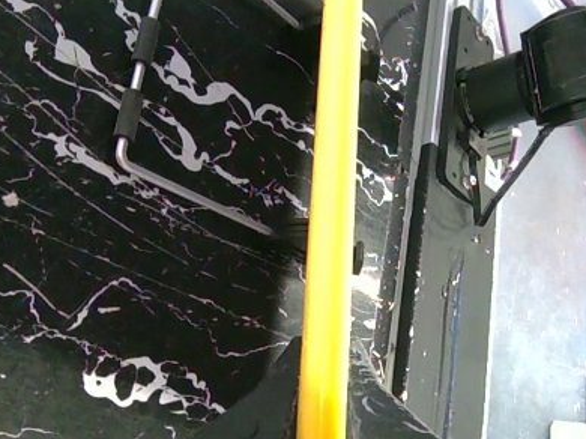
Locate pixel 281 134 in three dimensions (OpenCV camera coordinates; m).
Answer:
(-0.007, -0.054, 0.389)

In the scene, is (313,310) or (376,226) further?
(376,226)

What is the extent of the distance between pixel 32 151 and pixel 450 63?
15.47 inches

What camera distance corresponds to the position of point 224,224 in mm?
342

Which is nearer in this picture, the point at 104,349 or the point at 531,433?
the point at 104,349

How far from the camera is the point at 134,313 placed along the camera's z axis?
291 millimetres

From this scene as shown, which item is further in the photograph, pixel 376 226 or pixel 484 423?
pixel 484 423

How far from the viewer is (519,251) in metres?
0.606

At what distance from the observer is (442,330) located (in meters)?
0.479

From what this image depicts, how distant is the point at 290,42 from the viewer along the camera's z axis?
0.411 metres

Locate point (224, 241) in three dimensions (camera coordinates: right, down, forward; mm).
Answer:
(-39, 13, 339)

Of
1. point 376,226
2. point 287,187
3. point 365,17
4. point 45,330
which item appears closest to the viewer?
point 45,330

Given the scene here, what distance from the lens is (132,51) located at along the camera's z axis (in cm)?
32.0

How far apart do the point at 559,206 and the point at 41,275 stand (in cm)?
63.0

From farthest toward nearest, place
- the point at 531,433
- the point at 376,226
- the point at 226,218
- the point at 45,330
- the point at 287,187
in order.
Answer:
1. the point at 531,433
2. the point at 376,226
3. the point at 287,187
4. the point at 226,218
5. the point at 45,330

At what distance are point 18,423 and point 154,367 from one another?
0.067m

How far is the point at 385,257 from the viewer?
445 millimetres

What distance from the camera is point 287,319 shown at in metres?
0.362

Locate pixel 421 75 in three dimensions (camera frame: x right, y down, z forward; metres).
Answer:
(0.115, -0.127, 0.528)

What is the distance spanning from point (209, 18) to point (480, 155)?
299 mm

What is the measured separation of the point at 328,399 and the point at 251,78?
0.323 metres

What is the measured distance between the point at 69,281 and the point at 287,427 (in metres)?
0.208

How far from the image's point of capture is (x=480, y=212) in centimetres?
53.9
